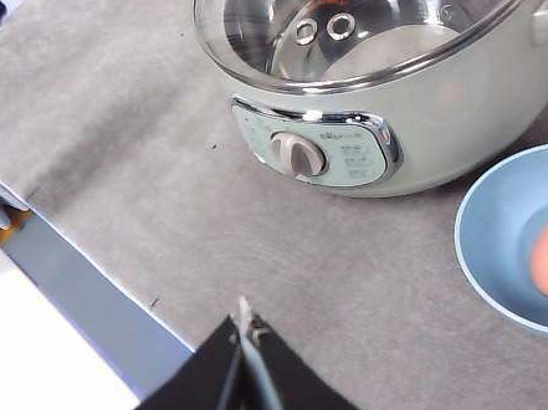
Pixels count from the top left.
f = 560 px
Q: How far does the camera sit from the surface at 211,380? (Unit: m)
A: 0.094 metres
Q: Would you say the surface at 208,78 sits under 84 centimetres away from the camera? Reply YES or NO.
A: YES
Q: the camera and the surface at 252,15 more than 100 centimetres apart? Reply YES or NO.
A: NO
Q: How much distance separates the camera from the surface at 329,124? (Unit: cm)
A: 33.7 centimetres
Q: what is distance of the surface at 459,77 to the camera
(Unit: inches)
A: 12.6 inches
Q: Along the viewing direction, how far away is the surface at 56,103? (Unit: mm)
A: 645 millimetres
